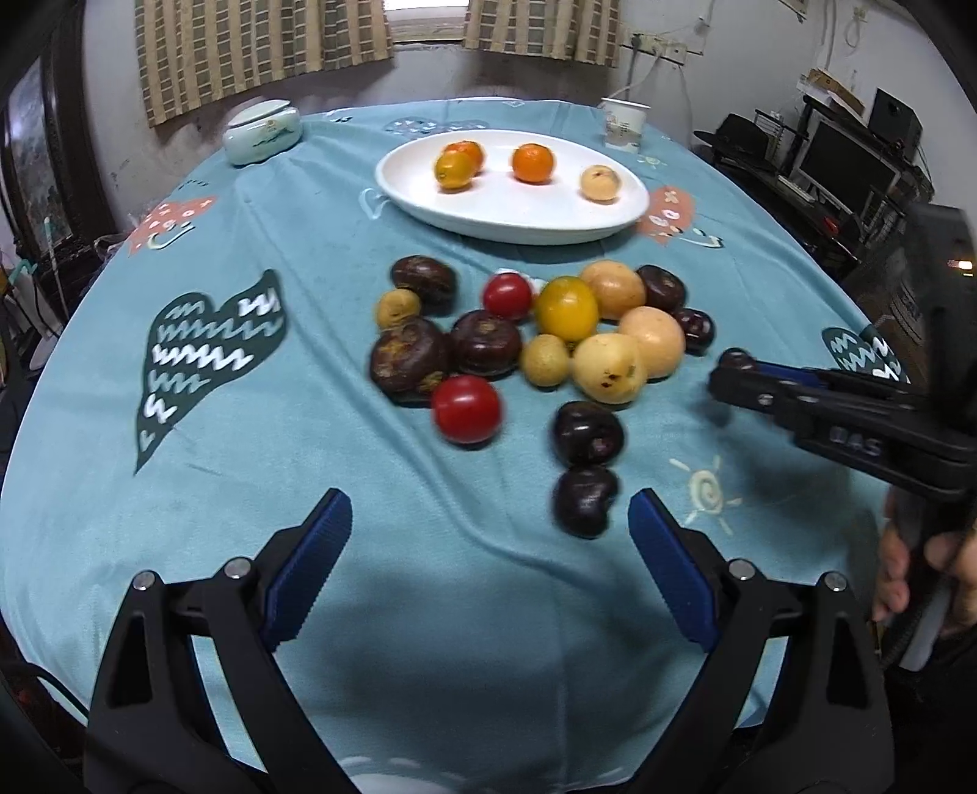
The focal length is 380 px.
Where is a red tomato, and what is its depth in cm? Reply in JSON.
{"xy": [466, 406], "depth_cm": 16.3}
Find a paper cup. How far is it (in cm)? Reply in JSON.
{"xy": [622, 116], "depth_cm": 41.2}
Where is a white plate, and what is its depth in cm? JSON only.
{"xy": [500, 207], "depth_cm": 30.7}
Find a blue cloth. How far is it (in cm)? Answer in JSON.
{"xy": [473, 646], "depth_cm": 11.9}
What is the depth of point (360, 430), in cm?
17.7
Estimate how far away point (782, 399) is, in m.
0.122
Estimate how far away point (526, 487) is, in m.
0.165
